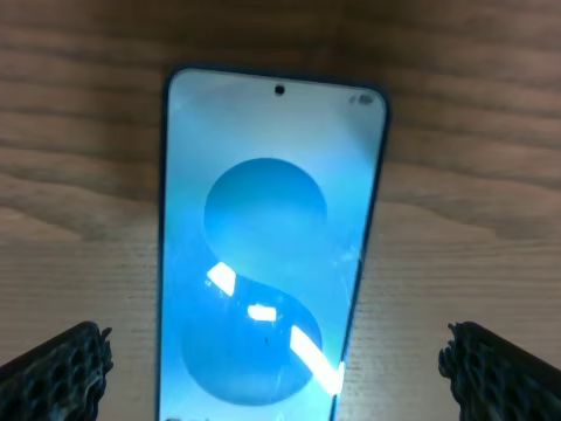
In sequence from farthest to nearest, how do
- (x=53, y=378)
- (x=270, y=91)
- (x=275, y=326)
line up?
(x=275, y=326) > (x=270, y=91) > (x=53, y=378)

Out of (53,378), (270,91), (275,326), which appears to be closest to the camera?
(53,378)

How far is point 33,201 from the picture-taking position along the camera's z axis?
0.445ft

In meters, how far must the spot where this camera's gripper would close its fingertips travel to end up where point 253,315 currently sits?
0.049

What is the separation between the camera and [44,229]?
0.139 metres

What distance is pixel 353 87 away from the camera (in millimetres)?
131

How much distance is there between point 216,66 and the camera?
0.127 metres

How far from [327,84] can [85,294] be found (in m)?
0.120

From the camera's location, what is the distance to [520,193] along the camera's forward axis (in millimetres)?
146

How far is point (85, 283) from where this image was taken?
0.145 m

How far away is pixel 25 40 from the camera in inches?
4.77

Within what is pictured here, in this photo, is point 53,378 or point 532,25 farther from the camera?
point 532,25

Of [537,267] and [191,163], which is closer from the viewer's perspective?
[191,163]

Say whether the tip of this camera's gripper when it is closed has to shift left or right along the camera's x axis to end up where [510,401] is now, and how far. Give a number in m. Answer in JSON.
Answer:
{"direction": "right", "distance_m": 0.046}

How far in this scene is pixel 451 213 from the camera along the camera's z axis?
0.146 metres

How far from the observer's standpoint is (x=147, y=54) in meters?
0.125

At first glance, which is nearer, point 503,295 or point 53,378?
point 53,378

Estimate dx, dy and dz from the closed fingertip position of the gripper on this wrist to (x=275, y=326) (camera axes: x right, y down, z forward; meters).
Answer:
(0.000, 0.011, 0.050)

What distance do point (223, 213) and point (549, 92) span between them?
0.124m

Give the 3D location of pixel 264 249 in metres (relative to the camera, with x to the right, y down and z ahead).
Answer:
(-0.006, 0.014, 0.136)

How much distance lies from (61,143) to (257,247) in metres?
0.078

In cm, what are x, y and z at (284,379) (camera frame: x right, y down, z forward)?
(0.2, 6.8, 15.2)

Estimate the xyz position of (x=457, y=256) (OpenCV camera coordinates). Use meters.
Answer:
(0.070, 0.018, 0.151)

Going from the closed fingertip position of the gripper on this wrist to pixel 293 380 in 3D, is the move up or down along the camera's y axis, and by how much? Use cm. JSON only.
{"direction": "down", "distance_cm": 3.5}

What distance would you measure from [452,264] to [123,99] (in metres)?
0.138

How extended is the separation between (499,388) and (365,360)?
3.66 inches
